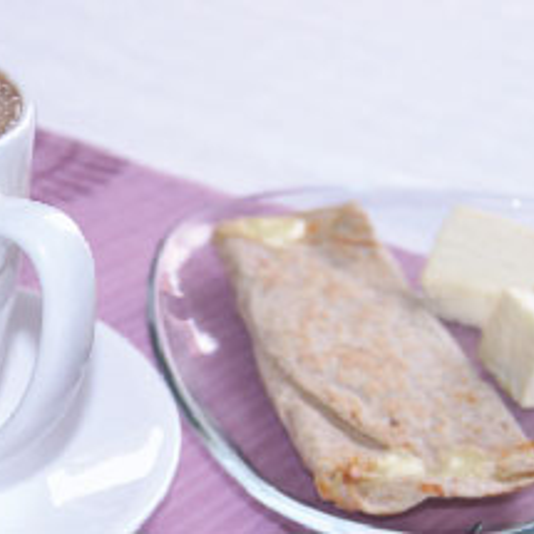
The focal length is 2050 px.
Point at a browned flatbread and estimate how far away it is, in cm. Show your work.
Position in the image: (366, 368)
Opposite edges: (242, 219), (473, 495)
Apparent size = √((473 - 242)² + (495 - 219)²) = 360 px
Real size ≈ 9.0 cm
Distance = focal length × real size / apparent size = 2050 × 9.0 / 360 = 51.2 cm
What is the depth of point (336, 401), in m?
0.496
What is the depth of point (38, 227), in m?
0.417
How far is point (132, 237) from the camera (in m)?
0.588
